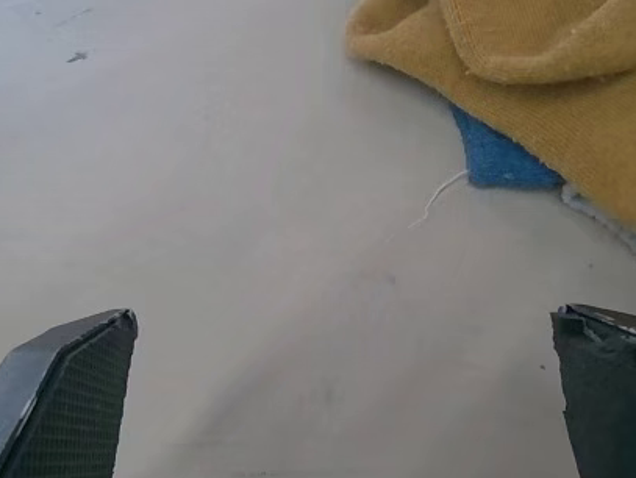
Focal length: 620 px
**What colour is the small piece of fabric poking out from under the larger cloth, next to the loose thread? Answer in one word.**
Blue

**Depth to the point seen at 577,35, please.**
Roughly 179 millimetres.

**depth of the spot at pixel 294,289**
Roughly 173 millimetres.

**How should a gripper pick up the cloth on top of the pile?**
Pinch a raised fold of the fabric and lift it slowly so the material underneath isn't dragged along.

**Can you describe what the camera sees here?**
A pale, slightly marked surface fills most of the view, with folded fabric in the upper right corner. A piece of cloth lies on top of other material, and a loose white thread trails out from beneath it. Two dark gripper fingers show at the lower left and lower right edges.

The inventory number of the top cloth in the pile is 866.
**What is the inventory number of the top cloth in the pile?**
It is 866.

